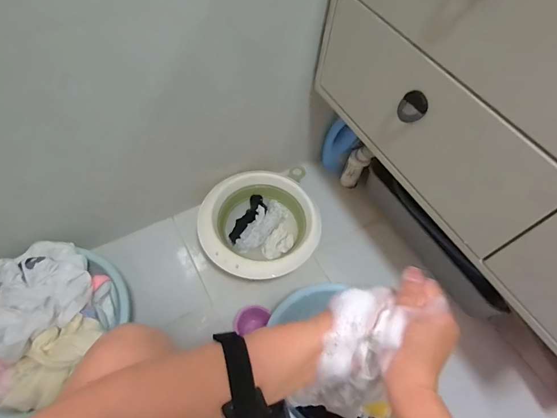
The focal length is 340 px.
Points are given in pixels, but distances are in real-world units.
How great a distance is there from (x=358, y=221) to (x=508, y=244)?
1.752 ft

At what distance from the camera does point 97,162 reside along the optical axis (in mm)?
681

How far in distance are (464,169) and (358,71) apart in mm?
267

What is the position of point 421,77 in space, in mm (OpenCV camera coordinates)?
(221, -204, 546)

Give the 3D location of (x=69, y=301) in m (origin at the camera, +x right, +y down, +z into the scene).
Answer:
(-0.407, 0.180, 0.627)

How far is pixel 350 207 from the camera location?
1.055m

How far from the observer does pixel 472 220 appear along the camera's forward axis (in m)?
0.560

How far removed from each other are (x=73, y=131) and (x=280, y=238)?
0.524 meters

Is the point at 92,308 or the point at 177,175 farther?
the point at 177,175

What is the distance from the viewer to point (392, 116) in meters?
0.610

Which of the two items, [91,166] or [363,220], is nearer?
[91,166]

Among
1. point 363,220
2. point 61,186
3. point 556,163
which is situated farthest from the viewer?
point 363,220

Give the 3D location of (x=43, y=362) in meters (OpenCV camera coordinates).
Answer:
(-0.433, 0.283, 0.586)

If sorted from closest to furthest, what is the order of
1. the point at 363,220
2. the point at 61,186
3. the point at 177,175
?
the point at 61,186
the point at 177,175
the point at 363,220

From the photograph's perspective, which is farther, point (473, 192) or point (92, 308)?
point (92, 308)

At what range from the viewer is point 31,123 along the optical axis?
1.649 feet

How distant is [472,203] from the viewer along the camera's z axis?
55.0 cm

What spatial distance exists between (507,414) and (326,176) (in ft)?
2.421

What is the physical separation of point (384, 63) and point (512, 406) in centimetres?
79.7

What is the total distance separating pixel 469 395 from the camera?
0.848 m

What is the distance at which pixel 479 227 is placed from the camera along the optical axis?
552 millimetres

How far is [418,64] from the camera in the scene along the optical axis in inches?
21.38

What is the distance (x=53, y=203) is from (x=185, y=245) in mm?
388
